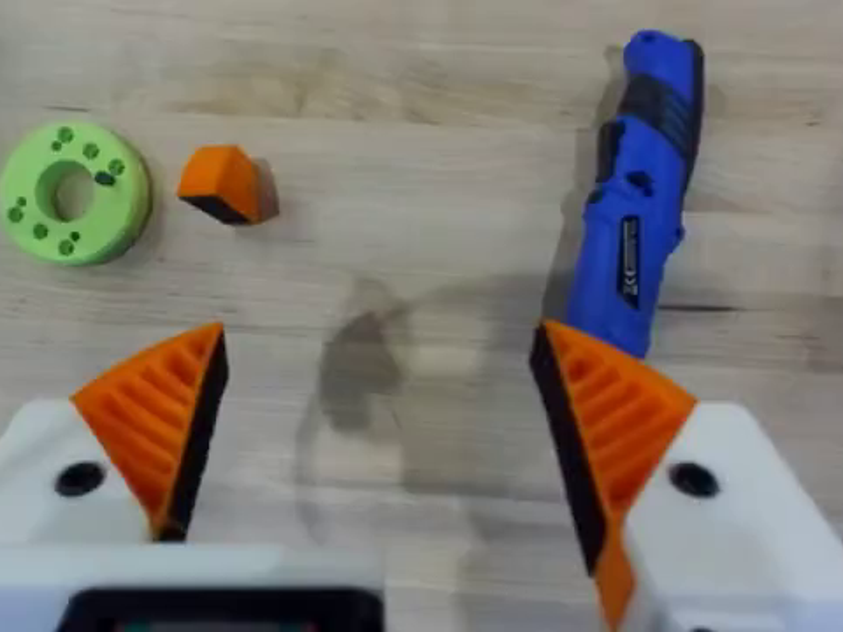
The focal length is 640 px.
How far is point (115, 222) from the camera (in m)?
0.386
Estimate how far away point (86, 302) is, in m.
0.408
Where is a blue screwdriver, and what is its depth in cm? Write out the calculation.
Pixel: (641, 193)
Edge pixels: (596, 184), (684, 202)
Size in pixels = sqrt((684 - 596)^2 + (202 - 184)^2) = 90 px
Actual size: about 4.7 cm
Depth = focal length * actual size / size in pixels = 640 * 4.7 / 90 = 33.4 cm
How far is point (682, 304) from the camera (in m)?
0.385
